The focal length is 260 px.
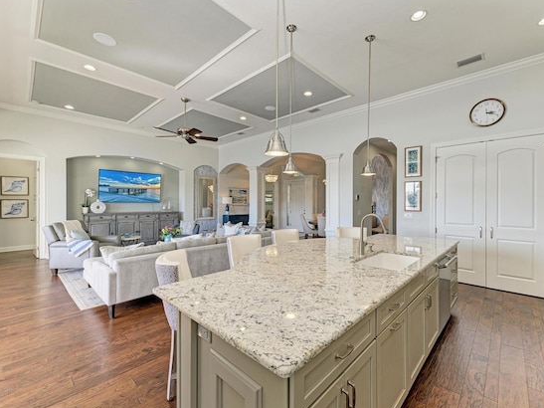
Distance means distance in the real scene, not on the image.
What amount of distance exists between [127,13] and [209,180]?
6459 millimetres

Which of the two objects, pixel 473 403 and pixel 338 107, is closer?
pixel 473 403

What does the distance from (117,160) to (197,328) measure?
26.7 feet

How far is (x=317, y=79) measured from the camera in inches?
161

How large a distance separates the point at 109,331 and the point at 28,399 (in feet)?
2.99

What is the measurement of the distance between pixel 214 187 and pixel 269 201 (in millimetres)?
3395

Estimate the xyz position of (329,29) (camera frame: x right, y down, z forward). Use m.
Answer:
(0.66, -1.97, 2.90)

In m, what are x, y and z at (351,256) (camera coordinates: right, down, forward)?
(0.69, 0.45, 2.22)

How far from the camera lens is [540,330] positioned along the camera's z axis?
8.43 ft

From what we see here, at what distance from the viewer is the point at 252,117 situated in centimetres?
603

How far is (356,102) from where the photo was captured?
5061 millimetres

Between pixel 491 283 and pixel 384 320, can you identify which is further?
pixel 491 283

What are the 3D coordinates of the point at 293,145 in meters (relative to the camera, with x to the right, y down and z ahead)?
(0.58, -1.50, 6.68)

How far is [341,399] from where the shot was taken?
1.03 meters

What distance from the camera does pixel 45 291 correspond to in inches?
159

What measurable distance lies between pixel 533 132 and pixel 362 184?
9.54 ft

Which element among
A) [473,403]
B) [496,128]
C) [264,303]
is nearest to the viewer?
[264,303]

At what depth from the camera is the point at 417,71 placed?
3.78 meters

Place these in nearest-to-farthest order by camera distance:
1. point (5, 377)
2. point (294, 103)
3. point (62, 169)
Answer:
point (5, 377)
point (294, 103)
point (62, 169)

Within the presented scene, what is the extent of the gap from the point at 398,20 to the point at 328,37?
0.75 meters

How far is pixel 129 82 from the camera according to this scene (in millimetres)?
4403

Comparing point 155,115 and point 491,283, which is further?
point 155,115

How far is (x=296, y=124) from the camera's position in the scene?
6513 millimetres
